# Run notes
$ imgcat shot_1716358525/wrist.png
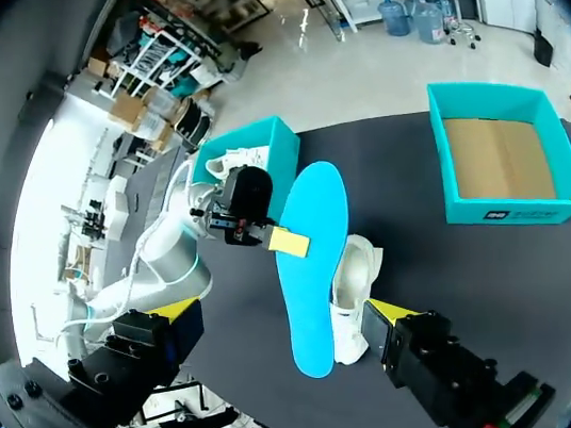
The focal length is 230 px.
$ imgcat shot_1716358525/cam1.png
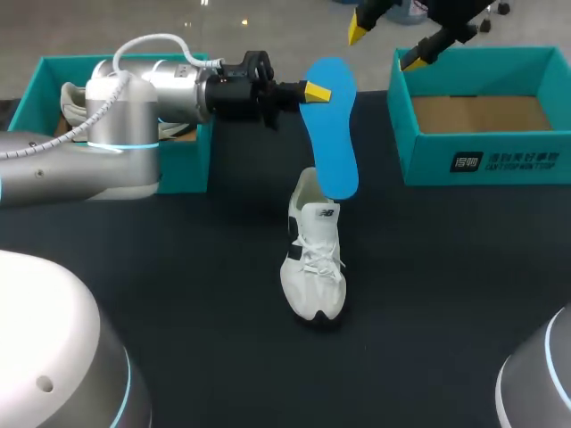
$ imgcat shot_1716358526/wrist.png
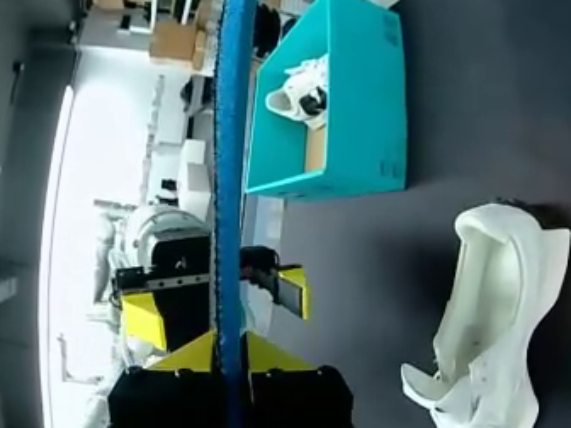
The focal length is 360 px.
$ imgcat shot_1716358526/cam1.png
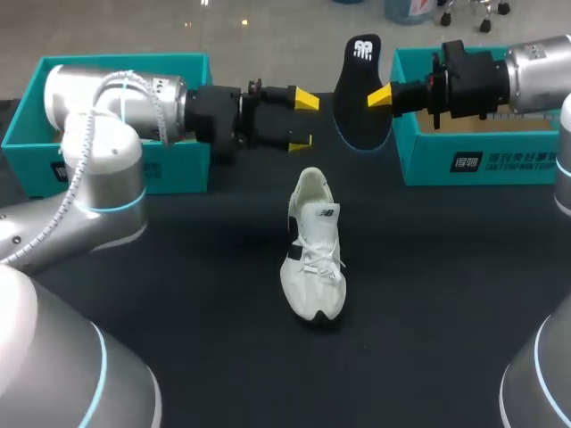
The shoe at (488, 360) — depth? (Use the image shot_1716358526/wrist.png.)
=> About 0.23 m
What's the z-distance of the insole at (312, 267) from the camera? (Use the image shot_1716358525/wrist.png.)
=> About 0.23 m
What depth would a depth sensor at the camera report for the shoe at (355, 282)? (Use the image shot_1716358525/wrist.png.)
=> About 0.46 m
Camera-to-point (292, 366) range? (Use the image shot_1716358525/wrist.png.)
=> About 0.50 m
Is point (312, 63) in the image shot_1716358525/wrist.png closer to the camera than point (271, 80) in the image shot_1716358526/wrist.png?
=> No
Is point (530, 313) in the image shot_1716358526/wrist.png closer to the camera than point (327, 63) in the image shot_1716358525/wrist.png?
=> Yes
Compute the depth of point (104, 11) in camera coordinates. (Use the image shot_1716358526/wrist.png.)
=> About 4.09 m
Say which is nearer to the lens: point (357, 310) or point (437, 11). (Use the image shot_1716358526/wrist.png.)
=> Point (437, 11)
